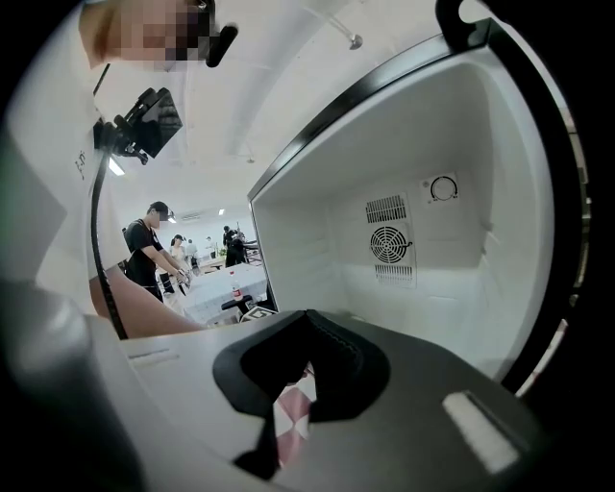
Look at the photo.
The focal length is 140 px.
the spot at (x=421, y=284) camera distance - 25.8 cm
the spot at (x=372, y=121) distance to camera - 10.1 cm
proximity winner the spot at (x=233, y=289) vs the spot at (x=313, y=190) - The spot at (x=313, y=190)
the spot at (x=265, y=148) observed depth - 370.4 cm
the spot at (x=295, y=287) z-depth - 37.7 cm
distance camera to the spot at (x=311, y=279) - 41.1 cm
